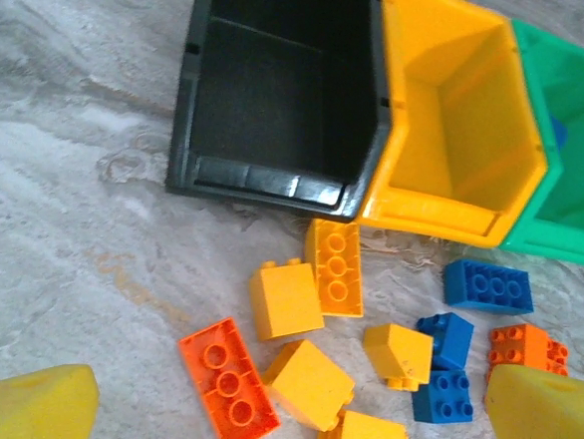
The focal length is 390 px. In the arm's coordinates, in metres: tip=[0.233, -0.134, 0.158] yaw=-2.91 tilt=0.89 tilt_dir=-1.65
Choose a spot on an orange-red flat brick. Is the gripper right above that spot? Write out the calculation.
Orange-red flat brick: pixel (229, 384)
Spot straight below the gripper: (204, 394)
Error right in the image: about 0.014 m
Error up in the image: about 0.005 m
Image right, in the arm's axes = (cos(yaw), sin(yaw)) = (cos(-2.91), sin(-2.91)) = (-0.973, -0.230)
Image up, in the arm's axes = (-sin(yaw), cos(yaw)) = (0.230, -0.973)
Move = error right * image right + error up * image up = 0.014 * (-0.973, -0.230) + 0.005 * (0.230, -0.973) = (-0.012, -0.008) m
Target = tip + move = (0.233, -0.134) + (-0.012, -0.008) = (0.221, -0.142) m
Distance to move = sqrt((-0.012)^2 + (-0.008)^2) = 0.014 m
Lined up (within 0.02 m)? 0.014 < 0.02, so yes
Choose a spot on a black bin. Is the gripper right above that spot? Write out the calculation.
Black bin: pixel (281, 111)
Spot straight below the gripper: (204, 394)
Error right in the image: about 0.044 m
Error up in the image: about 0.202 m
Image right, in the arm's axes = (cos(yaw), sin(yaw)) = (cos(-2.91), sin(-2.91)) = (-0.973, -0.230)
Image up, in the arm's axes = (-sin(yaw), cos(yaw)) = (0.230, -0.973)
Move = error right * image right + error up * image up = 0.044 * (-0.973, -0.230) + 0.202 * (0.230, -0.973) = (0.004, -0.207) m
Target = tip + move = (0.233, -0.134) + (0.004, -0.207) = (0.237, -0.341) m
Distance to move = sqrt(0.004^2 + (-0.207)^2) = 0.207 m
Lined up (within 0.02 m)? 0.207 >= 0.02, so no
